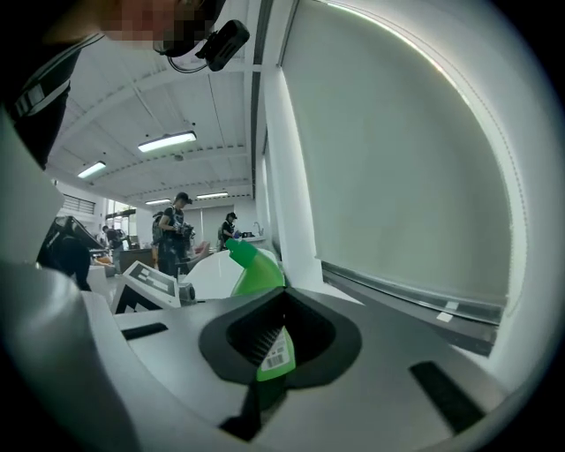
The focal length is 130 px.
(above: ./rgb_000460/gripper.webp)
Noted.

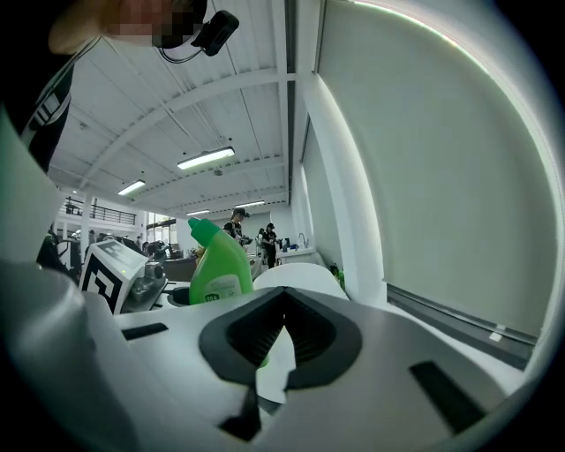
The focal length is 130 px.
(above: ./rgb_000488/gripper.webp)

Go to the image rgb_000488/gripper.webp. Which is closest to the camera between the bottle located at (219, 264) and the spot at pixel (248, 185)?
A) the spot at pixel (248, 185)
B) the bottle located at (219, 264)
B)
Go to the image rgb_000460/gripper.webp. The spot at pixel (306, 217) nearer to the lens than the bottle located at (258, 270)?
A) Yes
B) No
B)
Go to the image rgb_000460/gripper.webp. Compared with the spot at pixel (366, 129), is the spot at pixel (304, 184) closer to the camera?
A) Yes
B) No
B)
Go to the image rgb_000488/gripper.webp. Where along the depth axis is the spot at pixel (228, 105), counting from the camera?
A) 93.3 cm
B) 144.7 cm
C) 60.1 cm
B)
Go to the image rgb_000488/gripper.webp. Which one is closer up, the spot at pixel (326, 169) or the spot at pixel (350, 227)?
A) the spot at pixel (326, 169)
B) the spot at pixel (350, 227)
B)
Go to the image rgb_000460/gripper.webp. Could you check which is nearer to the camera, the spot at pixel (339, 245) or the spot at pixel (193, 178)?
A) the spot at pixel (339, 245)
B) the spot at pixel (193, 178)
A)
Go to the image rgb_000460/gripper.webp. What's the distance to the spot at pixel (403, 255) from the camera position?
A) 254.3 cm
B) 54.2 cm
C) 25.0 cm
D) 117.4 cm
C)
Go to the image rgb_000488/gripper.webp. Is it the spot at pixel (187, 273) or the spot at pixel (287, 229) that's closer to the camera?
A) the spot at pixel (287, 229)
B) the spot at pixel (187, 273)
B)
